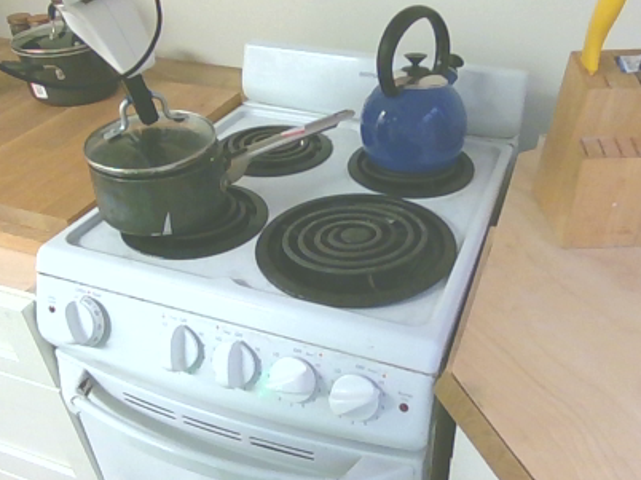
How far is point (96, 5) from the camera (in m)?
0.56
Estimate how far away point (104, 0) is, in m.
0.57
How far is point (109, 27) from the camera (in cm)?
57.1
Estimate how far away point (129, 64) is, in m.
0.59
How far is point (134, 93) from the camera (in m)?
0.69
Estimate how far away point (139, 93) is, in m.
0.70
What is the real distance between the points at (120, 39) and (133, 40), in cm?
1.2
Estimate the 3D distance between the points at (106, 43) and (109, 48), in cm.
0.5
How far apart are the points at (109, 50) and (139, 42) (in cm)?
2.9
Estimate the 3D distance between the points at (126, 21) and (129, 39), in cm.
1.6
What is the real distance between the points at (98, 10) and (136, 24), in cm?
3.5
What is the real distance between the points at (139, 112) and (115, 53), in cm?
13.7
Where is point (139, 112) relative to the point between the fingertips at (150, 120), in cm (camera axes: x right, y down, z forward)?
-0.5, -0.5, -2.4
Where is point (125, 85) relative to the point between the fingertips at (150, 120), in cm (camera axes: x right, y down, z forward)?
-1.0, -2.9, -5.5
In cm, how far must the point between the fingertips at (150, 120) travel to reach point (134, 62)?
14.9
